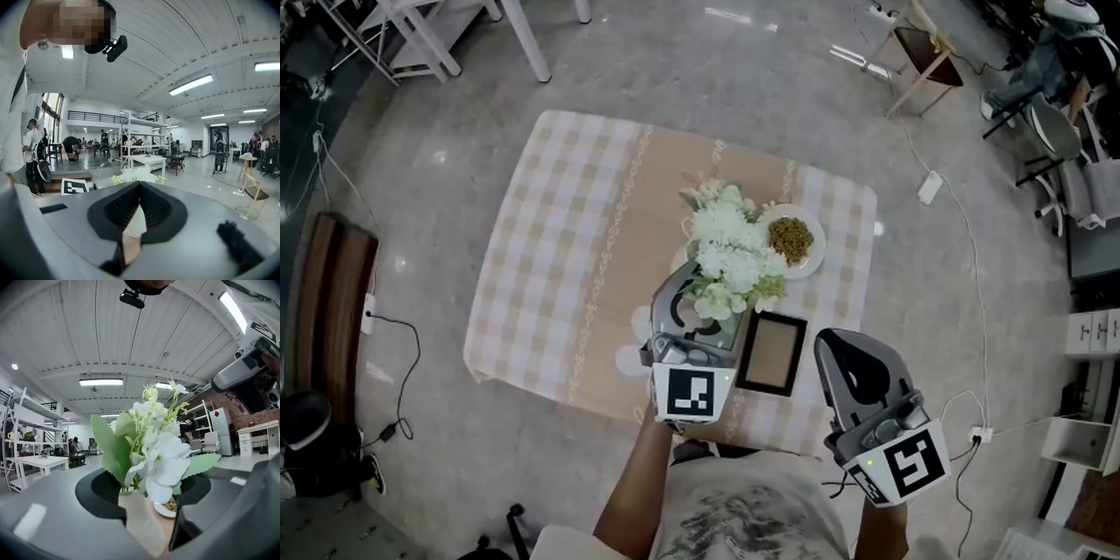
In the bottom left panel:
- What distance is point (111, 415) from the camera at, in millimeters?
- Roughly 5019 mm
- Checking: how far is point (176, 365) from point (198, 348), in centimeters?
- Roughly 78.6 cm
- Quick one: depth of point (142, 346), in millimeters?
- Roughly 1477 mm
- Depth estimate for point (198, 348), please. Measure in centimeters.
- Roughly 140.9 cm
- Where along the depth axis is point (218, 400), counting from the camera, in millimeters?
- Roughly 2355 mm
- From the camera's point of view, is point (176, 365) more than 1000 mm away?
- Yes
